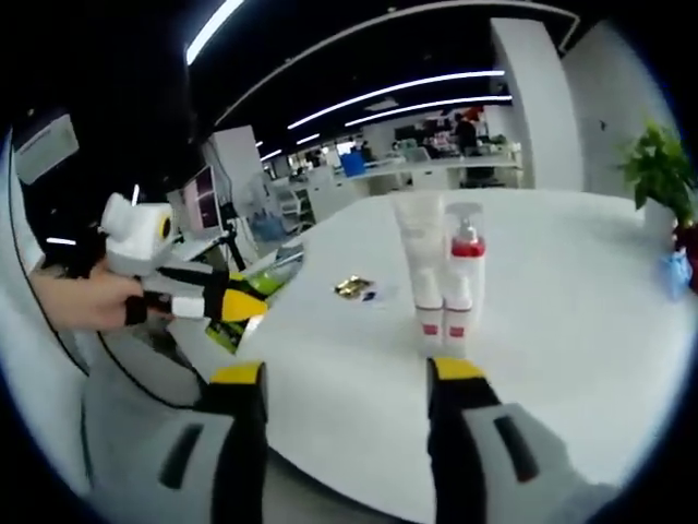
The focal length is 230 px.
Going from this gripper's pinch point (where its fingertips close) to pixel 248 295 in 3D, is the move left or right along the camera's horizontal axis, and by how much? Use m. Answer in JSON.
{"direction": "left", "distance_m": 0.111}

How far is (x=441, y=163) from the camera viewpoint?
96.94 inches

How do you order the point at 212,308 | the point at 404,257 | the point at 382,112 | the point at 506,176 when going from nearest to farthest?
the point at 212,308 < the point at 404,257 < the point at 506,176 < the point at 382,112

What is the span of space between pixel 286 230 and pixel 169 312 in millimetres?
3764

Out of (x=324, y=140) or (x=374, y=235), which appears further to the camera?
(x=324, y=140)

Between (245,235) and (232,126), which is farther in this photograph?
(232,126)

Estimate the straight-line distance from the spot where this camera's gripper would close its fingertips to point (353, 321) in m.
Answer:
0.233

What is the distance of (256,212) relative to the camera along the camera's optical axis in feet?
13.762

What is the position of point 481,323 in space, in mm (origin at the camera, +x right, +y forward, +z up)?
(189, 271, -88)

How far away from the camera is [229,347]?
0.209 metres

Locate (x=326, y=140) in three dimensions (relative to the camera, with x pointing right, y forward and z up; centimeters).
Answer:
(-50.9, 523.0, 306.4)

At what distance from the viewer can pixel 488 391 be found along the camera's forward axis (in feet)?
0.218

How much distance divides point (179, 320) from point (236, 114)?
480.7 cm

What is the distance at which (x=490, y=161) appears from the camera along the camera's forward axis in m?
2.136

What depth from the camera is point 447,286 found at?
204 millimetres

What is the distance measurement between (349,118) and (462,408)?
5994 millimetres

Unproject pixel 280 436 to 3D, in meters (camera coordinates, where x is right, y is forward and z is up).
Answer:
(-0.074, 0.193, -0.198)

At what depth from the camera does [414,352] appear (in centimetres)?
26.8

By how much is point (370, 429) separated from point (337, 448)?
0.129ft

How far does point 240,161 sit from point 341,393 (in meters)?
5.033

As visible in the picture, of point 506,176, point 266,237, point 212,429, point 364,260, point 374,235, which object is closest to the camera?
point 212,429

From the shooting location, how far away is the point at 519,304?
272 mm

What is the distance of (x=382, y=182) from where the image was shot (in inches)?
135.33

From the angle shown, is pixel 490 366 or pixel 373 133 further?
pixel 373 133

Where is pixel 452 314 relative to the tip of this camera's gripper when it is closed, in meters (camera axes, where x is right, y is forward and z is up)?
(0.095, 0.081, 0.001)

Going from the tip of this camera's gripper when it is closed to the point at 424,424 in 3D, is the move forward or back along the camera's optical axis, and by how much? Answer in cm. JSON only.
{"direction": "forward", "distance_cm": 4.7}

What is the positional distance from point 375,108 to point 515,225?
5.433 meters
